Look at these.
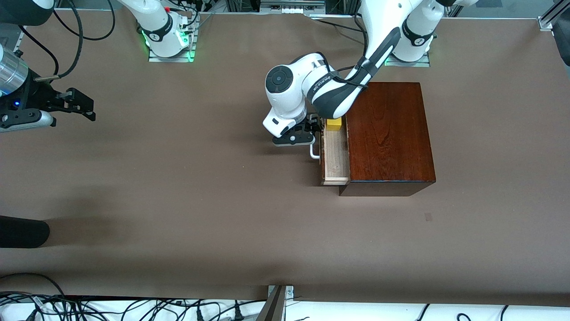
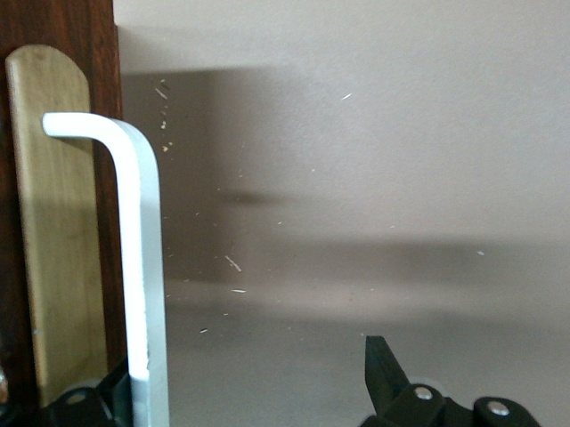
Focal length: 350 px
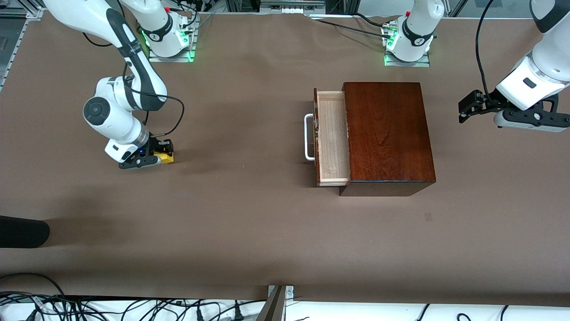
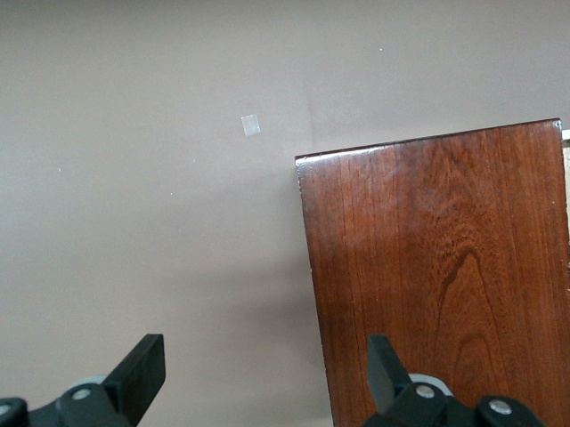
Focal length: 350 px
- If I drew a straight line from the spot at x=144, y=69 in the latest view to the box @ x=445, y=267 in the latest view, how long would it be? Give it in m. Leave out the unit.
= 0.512
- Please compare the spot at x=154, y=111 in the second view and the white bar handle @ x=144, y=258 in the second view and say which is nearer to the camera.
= white bar handle @ x=144, y=258 in the second view
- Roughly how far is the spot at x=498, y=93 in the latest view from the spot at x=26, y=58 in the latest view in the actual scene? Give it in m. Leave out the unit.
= 0.736
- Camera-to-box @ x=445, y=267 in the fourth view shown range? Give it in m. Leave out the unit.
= 0.341
